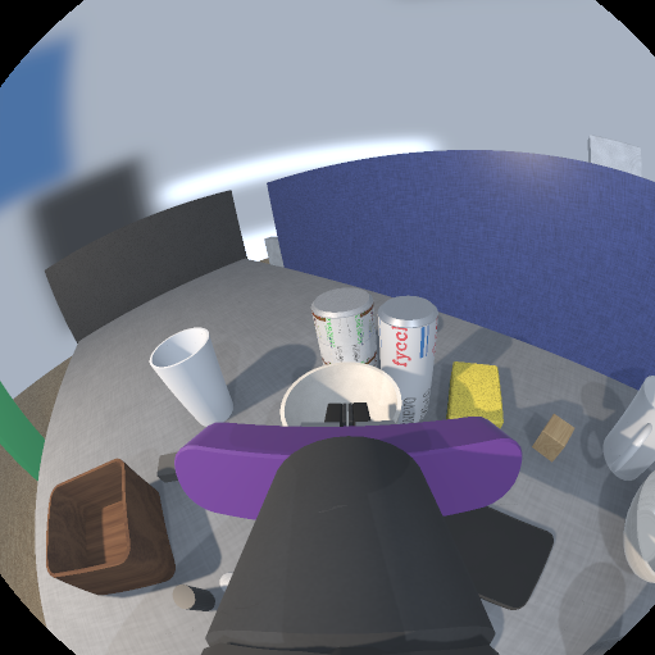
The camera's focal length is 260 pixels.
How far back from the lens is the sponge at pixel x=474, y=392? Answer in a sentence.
The depth of the sponge at pixel x=474, y=392 is 9.4 inches.
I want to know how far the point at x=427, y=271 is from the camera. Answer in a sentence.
The estimated depth of the point at x=427, y=271 from the camera is 25.5 inches.
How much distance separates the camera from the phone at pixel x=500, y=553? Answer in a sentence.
The distance between the lens and the phone at pixel x=500, y=553 is 4.6 inches.
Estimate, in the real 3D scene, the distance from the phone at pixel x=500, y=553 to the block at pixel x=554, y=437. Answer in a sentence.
The distance separating the phone at pixel x=500, y=553 and the block at pixel x=554, y=437 is roughly 4.8 inches.
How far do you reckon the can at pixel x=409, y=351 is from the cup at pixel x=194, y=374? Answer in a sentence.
Measured point to point, the can at pixel x=409, y=351 and the cup at pixel x=194, y=374 are 8.7 inches apart.
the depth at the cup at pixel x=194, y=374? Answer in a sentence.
The cup at pixel x=194, y=374 appears at a camera distance of 10.0 inches.
